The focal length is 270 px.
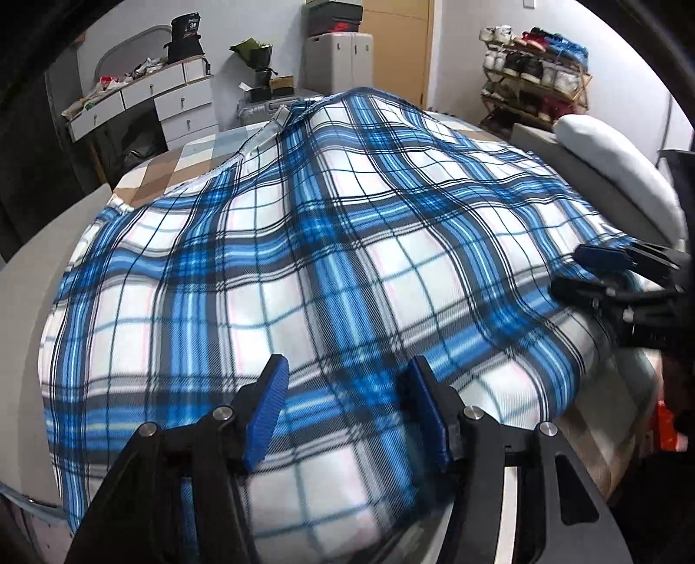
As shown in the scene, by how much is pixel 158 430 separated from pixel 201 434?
1.7 cm

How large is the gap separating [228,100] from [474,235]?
1.800m

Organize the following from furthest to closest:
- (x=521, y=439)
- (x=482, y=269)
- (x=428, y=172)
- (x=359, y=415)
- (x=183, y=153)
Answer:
(x=183, y=153) > (x=428, y=172) > (x=482, y=269) > (x=359, y=415) > (x=521, y=439)

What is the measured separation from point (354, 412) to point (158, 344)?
10.6cm

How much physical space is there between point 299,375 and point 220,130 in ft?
5.209

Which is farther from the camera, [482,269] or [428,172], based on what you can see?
[428,172]

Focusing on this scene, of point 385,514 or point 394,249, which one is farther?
point 394,249

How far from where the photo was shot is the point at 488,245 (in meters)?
0.148

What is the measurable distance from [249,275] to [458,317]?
11.7 centimetres

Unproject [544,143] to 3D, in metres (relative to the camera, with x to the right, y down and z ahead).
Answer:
(0.313, -0.241, 0.281)

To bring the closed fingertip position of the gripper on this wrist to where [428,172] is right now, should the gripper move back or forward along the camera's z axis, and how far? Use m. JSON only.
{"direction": "forward", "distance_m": 0.070}

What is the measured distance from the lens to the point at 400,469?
0.280ft

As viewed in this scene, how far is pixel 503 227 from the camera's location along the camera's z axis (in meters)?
0.160

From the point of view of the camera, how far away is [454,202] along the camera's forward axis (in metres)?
0.173

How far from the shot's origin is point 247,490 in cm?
7.8

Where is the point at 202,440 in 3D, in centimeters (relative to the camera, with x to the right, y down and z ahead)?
(-4.2, 4.2, 6.0)

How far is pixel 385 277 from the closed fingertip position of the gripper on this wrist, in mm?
48

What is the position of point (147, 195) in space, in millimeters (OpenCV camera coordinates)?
(-246, -123, 242)

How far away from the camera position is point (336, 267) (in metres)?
0.138

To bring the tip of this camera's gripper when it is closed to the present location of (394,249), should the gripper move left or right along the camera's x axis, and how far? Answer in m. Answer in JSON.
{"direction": "right", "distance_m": 0.026}

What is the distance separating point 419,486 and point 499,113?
1.747 meters

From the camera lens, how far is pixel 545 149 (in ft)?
0.926

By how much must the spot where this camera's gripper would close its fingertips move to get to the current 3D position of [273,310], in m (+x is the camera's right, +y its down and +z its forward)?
(-0.038, -0.027, 0.004)

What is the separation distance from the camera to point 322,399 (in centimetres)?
10.7

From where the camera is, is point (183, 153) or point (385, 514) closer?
point (385, 514)

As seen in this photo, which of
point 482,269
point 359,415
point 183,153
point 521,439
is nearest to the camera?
point 521,439

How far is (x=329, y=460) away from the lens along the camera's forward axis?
0.290 ft
